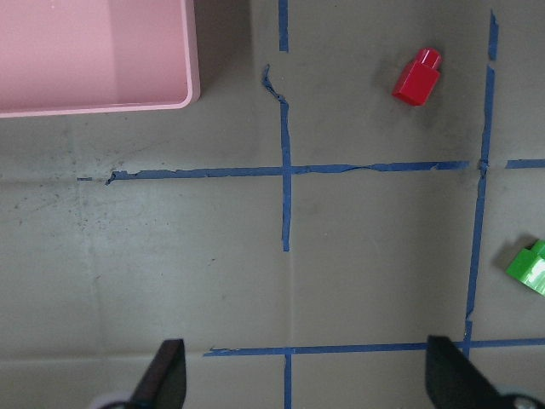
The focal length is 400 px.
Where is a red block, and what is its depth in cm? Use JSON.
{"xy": [419, 77], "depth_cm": 42.6}
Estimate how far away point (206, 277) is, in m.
0.503
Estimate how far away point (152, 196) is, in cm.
47.9
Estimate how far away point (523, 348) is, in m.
0.532
